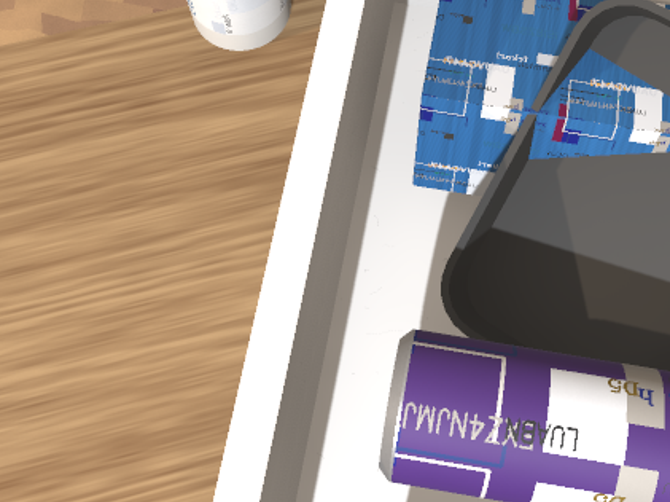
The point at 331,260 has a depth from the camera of 430 millimetres.
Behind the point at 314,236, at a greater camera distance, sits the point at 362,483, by 89 millimetres.
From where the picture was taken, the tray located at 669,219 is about 420 millimetres away.
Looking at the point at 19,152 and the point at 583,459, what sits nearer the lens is the point at 583,459.
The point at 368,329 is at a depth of 470 millimetres.
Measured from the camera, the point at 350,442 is 455 millimetres away.
